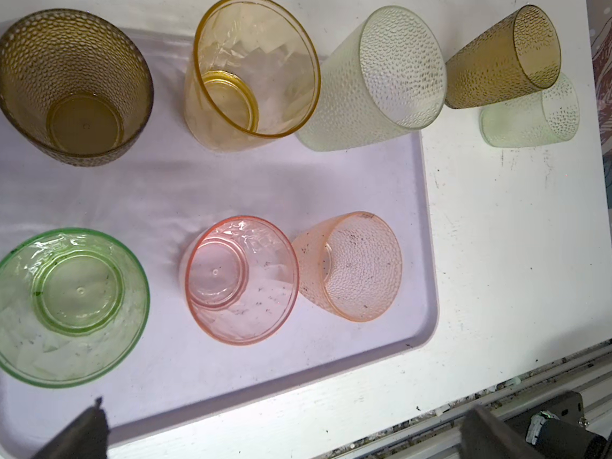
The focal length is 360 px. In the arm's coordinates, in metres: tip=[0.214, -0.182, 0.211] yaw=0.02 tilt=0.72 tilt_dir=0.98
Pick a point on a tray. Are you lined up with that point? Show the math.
Tray: at (154, 197)
Going straight down, the gripper lands at: (159, 316)
Offset right in the picture ~ -0.006 m
Offset up in the picture ~ 0.084 m
Picture right, in the arm's axes = (cos(yaw), sin(yaw)) = (cos(0.02), sin(0.02)) = (1.000, 0.020)
Picture up, in the arm's axes = (-sin(yaw), cos(yaw)) = (-0.020, 1.000)
Move = offset right * picture right + offset up * picture up = -0.006 * (1.000, 0.020) + 0.084 * (-0.020, 1.000) = (-0.008, 0.084) m
New position = tip + move = (0.214, -0.182) + (-0.008, 0.084) = (0.206, -0.098) m
Distance to move = sqrt((-0.008)**2 + 0.084**2) = 0.084 m
Lined up (within 0.02 m)? 0.084 >= 0.02, so no
